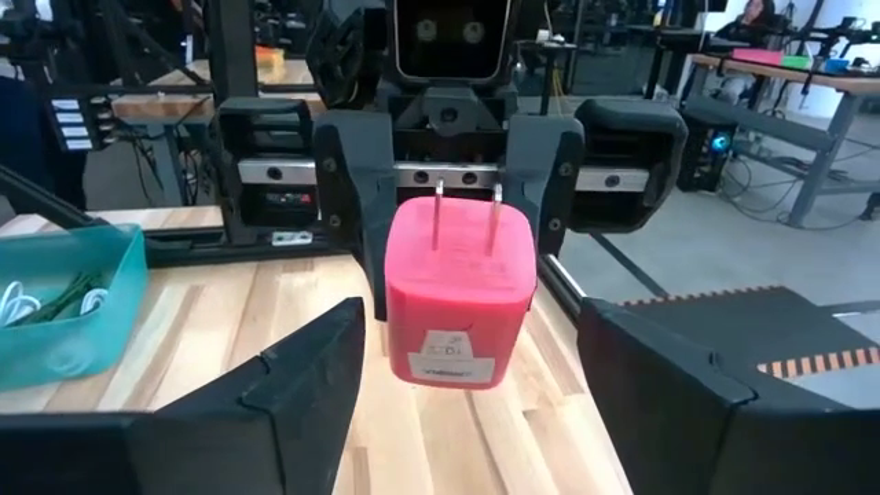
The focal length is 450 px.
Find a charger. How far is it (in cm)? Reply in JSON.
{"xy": [457, 290], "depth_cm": 9.5}
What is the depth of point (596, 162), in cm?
18.6
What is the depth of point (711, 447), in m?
0.064
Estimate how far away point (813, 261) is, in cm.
226.1
